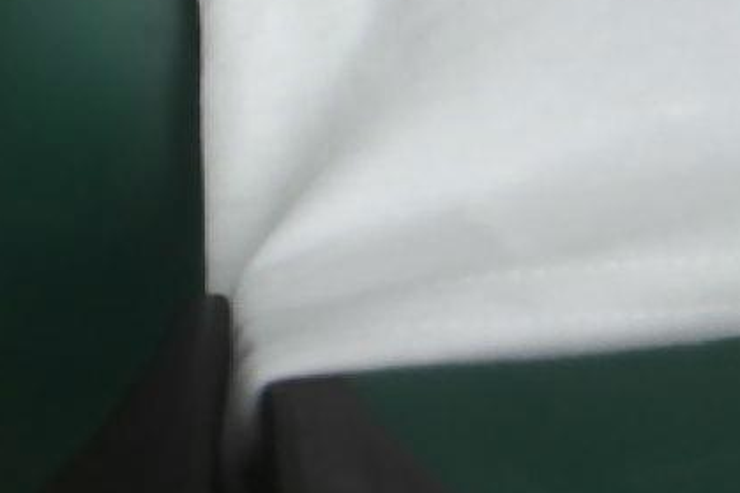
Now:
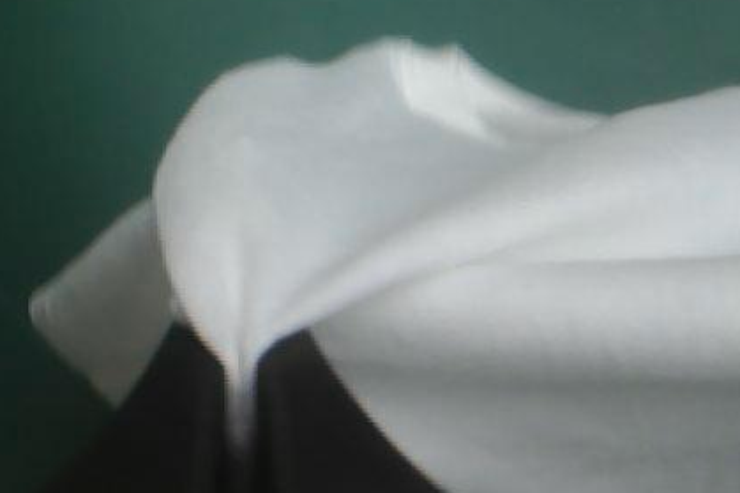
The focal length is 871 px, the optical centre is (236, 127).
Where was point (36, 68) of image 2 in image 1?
out of view
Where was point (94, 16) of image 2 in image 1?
out of view
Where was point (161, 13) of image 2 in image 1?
out of view
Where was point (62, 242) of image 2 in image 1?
out of view
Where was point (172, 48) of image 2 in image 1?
out of view
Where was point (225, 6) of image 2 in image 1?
out of view
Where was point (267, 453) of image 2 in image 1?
on the gripper
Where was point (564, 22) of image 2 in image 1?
out of view
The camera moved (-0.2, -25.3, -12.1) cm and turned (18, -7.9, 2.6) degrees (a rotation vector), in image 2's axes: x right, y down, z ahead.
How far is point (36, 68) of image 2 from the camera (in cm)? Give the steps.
Match in image 1: out of view, so can't triangulate
Estimated depth ≈ 37.3 cm
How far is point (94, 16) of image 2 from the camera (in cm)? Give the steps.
Match in image 1: out of view, so can't triangulate
Estimated depth ≈ 37.8 cm
